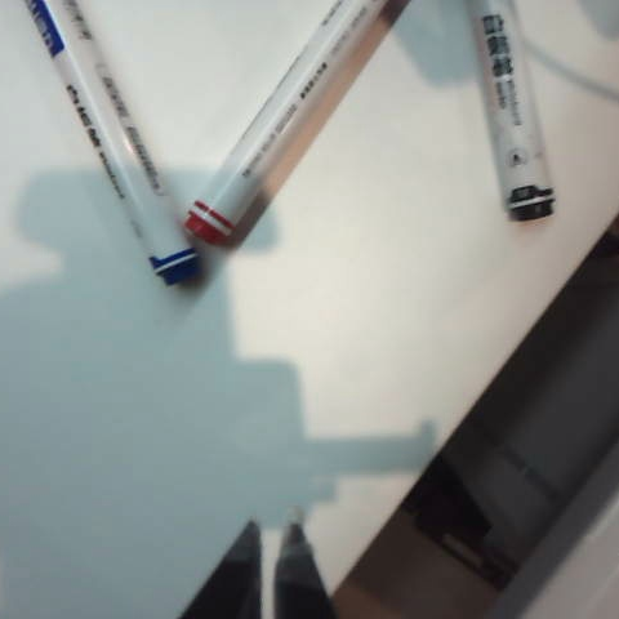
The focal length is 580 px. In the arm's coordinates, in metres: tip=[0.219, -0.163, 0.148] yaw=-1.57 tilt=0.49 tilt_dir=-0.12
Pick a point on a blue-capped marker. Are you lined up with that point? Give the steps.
Blue-capped marker: at (93, 93)
Spot straight below the gripper: (282, 403)
Gap right in the picture ≈ -0.065 m
Gap up in the picture ≈ 0.105 m
Picture right, in the arm's axes = (cos(yaw), sin(yaw)) = (cos(-1.57), sin(-1.57)) = (0.001, -1.000)
Picture up, in the arm's axes = (-sin(yaw), cos(yaw)) = (1.000, 0.001)
Move = gap right × picture right + gap up × picture up = -0.065 × (0.001, -1.000) + 0.105 × (1.000, 0.001) = (0.105, 0.065) m
New position = tip + move = (0.219, -0.163) + (0.105, 0.065) = (0.324, -0.098) m
Length of the move = √(0.105² + 0.065²) = 0.123 m
Lined up (within 0.02 m)? 0.123 ≥ 0.02, so no
